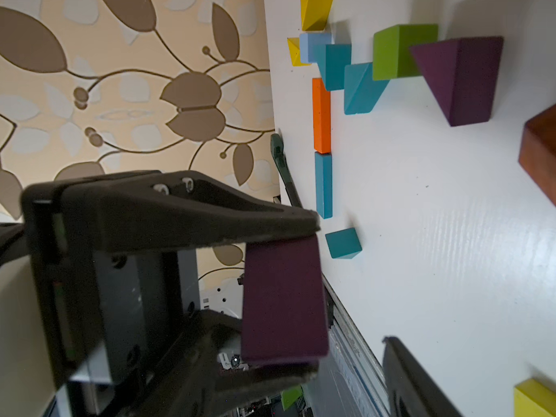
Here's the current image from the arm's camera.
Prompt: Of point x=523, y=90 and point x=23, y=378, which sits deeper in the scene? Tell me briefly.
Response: Point x=523, y=90 is deeper.

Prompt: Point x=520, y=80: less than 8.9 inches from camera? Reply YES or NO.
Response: YES

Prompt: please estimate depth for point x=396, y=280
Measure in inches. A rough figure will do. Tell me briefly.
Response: Looks like 10 inches.

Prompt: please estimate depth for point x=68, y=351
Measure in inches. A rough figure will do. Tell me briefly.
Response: Around 4 inches.

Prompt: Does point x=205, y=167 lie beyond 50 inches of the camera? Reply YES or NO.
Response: NO

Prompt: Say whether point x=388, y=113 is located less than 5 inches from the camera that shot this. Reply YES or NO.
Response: NO

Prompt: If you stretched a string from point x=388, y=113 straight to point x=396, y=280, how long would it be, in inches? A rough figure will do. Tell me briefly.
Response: About 6 inches.

